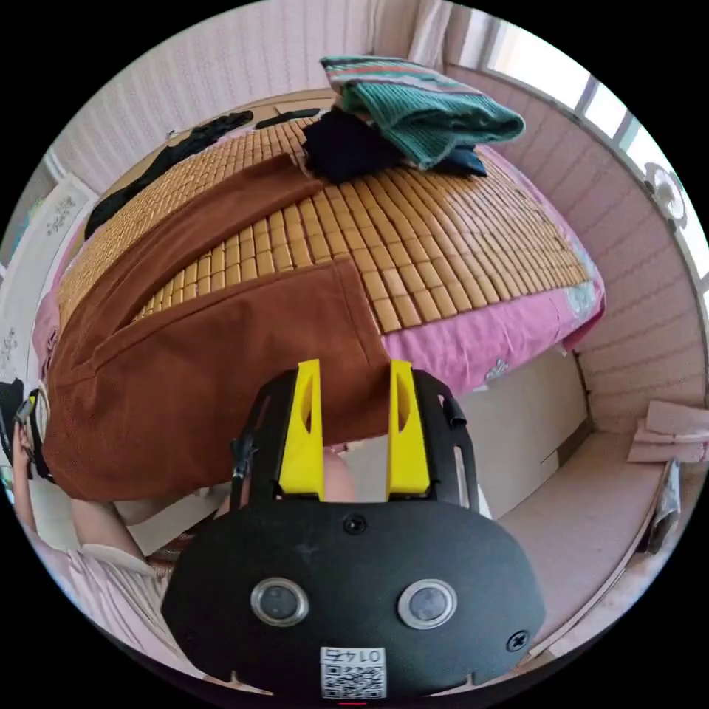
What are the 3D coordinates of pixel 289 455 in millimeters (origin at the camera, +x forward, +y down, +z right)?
(67, 33, -24)

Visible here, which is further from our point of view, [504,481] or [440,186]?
[504,481]

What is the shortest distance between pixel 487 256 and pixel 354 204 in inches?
8.20

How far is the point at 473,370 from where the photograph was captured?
221 millimetres

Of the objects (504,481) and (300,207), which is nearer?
(300,207)

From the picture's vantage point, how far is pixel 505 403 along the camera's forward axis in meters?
0.710

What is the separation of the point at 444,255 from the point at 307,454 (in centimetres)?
27.4

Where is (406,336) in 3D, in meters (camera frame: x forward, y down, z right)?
(0.215, -0.027, 0.054)

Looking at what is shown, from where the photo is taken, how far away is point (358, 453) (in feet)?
2.144

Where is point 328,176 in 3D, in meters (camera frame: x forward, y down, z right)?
(0.261, -0.308, -0.046)

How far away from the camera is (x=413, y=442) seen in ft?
0.232

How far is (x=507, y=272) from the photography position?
23.4cm

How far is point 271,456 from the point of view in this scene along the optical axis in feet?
0.215

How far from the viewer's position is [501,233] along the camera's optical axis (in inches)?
10.03

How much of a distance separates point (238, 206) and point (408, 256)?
27.8cm

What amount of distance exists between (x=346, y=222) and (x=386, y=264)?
0.090 metres

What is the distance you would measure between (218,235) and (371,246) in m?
0.223

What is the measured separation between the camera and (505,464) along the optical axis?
0.660 metres

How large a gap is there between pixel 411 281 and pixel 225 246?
265 millimetres

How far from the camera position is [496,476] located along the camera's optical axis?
649 millimetres

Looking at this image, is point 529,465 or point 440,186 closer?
point 440,186
